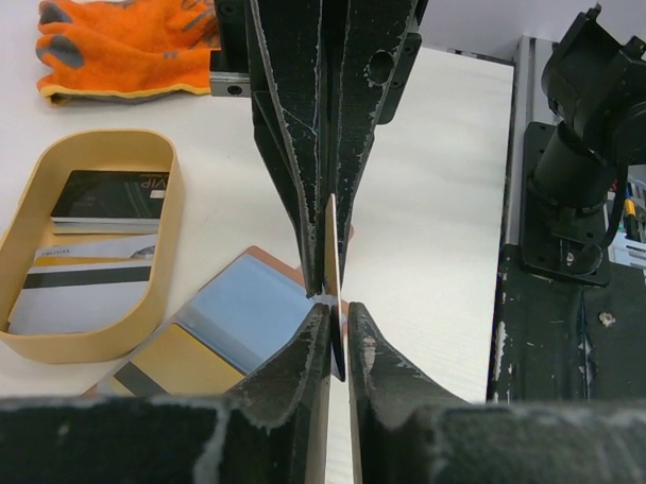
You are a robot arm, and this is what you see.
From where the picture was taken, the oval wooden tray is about 38 centimeters away.
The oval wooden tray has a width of 12 centimeters.
